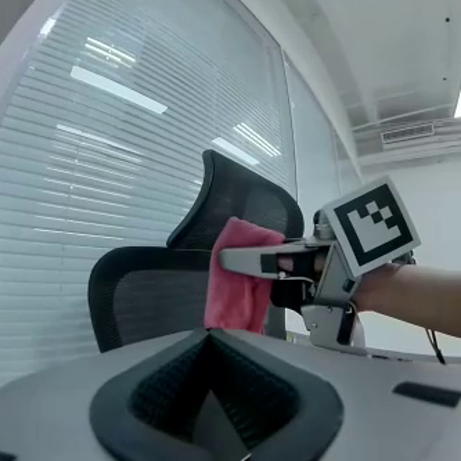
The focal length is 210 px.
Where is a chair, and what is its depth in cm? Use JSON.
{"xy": [154, 294], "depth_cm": 32.5}
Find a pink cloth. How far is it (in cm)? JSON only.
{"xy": [236, 280], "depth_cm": 22.7}
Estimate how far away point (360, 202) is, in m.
0.146
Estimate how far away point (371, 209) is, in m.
0.142
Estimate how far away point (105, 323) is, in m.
0.250
